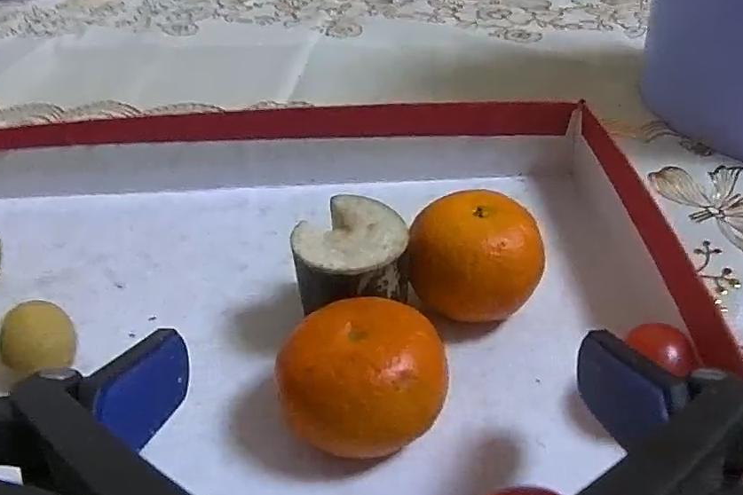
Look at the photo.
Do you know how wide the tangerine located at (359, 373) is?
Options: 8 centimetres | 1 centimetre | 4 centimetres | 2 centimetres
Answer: 4 centimetres
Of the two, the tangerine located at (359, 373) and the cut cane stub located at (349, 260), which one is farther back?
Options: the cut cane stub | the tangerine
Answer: the cut cane stub
